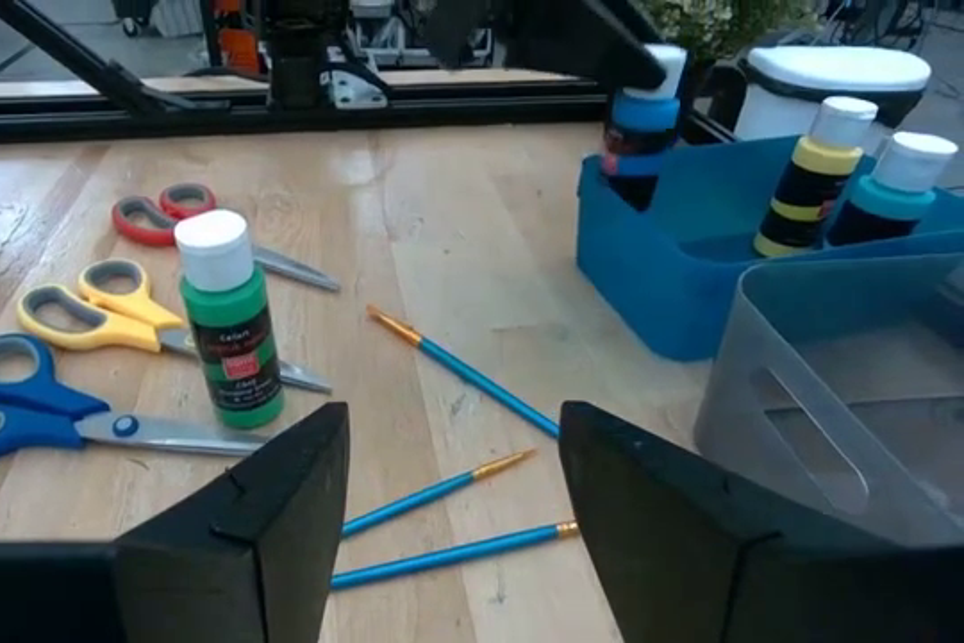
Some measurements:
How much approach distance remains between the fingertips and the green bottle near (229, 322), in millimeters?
approx. 119 millimeters
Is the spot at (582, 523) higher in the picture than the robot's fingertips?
no
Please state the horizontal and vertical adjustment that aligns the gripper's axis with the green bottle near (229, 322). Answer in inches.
left: 3.0 inches, down: 0.9 inches
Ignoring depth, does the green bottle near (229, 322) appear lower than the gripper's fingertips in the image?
no
